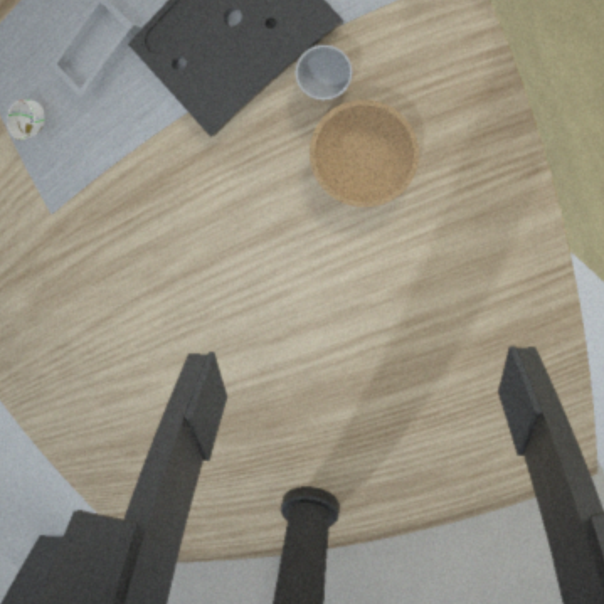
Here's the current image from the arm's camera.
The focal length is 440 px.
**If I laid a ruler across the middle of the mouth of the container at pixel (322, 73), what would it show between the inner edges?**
4.5 cm

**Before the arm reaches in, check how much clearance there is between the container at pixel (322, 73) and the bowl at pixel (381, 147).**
0.8 cm

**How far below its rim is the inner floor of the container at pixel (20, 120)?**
1.8 cm

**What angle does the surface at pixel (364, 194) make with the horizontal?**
52°

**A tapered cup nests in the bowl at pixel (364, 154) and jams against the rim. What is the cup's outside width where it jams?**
8.8 cm

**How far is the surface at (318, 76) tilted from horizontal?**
0°

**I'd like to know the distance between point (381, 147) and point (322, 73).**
8.9 cm

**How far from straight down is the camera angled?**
28°

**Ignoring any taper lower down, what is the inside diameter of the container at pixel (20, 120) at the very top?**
4.4 cm

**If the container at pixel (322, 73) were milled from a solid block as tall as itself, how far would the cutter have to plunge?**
2.7 cm

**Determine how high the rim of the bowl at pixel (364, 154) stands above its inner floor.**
2.6 cm

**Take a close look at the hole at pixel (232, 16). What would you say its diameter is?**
1.8 cm

